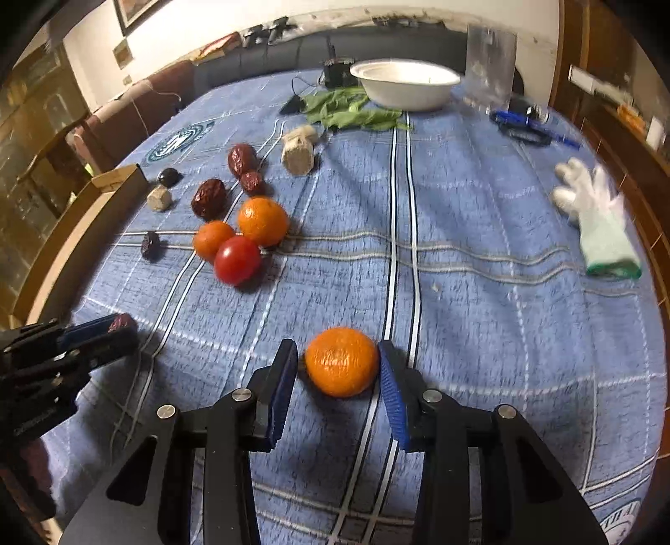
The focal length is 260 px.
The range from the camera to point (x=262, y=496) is 8.9 cm.
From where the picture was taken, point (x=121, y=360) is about 13.6 cm away.
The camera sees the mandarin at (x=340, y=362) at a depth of 10.0 cm.
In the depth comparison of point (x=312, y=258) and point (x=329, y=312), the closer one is point (x=329, y=312).
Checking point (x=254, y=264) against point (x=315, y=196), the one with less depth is point (x=254, y=264).
